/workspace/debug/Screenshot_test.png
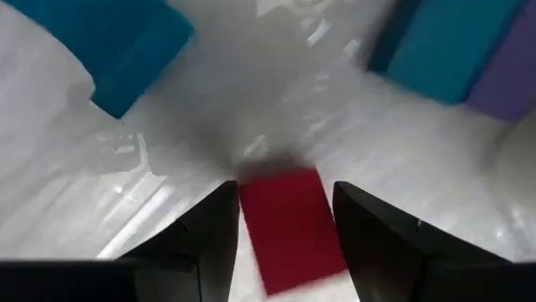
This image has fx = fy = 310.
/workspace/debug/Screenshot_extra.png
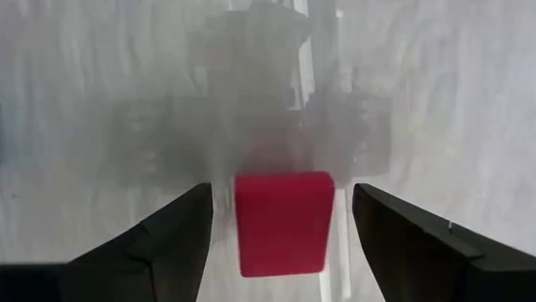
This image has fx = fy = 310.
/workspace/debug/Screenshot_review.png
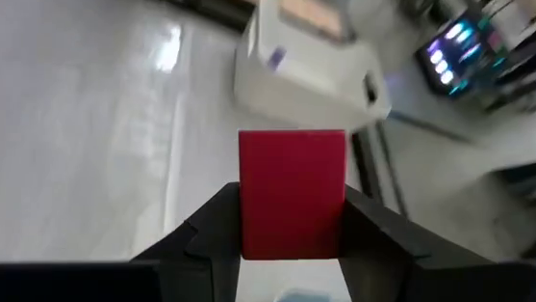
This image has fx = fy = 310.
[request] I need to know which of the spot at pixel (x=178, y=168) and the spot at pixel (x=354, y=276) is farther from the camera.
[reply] spot at pixel (x=178, y=168)
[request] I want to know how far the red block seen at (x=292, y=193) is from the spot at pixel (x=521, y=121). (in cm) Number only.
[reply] 375
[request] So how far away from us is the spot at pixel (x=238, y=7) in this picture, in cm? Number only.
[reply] 47
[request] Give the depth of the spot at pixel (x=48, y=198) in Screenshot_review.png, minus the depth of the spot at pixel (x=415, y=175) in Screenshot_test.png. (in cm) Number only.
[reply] 10
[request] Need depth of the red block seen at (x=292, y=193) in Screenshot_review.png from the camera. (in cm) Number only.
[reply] 9
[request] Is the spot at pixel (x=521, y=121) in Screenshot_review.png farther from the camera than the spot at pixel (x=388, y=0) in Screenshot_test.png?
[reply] yes
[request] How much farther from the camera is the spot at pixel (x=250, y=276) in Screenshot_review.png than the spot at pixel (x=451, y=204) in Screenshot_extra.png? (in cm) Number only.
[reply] 17
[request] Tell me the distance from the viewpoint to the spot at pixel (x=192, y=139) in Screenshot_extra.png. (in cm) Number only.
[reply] 11
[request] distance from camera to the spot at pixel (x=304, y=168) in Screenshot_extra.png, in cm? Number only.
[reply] 12
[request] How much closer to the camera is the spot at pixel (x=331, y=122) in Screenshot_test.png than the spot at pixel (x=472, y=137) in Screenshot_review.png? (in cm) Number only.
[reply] 230
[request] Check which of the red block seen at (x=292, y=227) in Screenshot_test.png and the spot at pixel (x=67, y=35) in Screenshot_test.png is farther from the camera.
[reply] red block seen at (x=292, y=227) in Screenshot_test.png
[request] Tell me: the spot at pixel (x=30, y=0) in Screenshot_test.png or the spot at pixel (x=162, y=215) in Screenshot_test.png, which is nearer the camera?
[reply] spot at pixel (x=30, y=0) in Screenshot_test.png
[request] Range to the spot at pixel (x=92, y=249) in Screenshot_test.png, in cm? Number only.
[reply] 12
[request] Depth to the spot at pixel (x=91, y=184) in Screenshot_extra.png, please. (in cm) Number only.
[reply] 12
